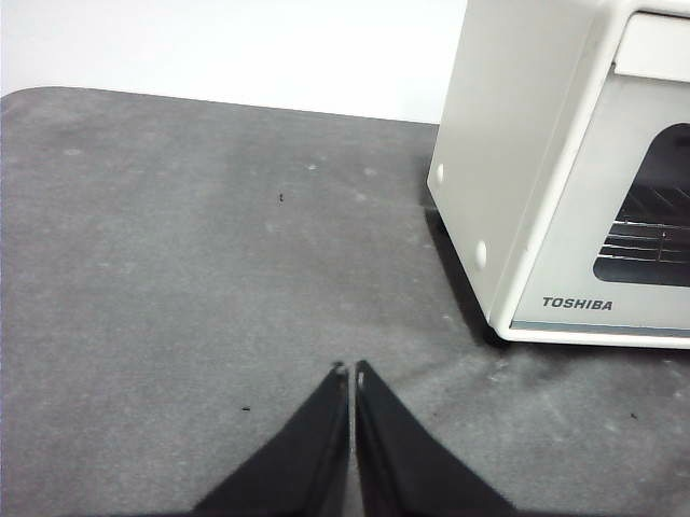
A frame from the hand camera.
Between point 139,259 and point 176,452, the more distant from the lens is point 139,259.
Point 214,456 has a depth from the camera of 23 cm.
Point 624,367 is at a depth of 31 cm.
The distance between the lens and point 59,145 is 50 cm.
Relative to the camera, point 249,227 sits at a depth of 41 cm.
